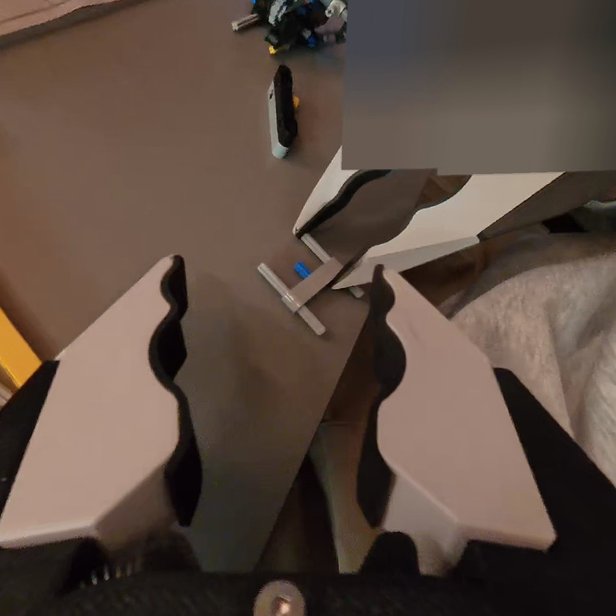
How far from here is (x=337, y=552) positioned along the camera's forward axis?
6.00 inches

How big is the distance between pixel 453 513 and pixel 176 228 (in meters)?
0.151

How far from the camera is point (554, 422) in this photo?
0.266 feet

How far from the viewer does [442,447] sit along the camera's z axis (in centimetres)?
7.5

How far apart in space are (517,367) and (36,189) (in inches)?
7.40

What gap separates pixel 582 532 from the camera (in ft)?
0.210

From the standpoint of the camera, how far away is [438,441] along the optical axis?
0.250 feet

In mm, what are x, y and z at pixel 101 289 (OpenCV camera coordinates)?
(-74, -6, 152)

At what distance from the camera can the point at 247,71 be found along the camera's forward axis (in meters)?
0.252

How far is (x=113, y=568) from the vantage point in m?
0.063

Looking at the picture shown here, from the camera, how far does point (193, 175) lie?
0.197 meters

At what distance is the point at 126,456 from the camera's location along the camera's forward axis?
7.1 centimetres

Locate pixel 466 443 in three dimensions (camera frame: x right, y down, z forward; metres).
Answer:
(0.027, 0.023, 0.076)

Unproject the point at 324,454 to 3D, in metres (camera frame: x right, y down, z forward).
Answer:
(0.006, 0.056, 0.167)
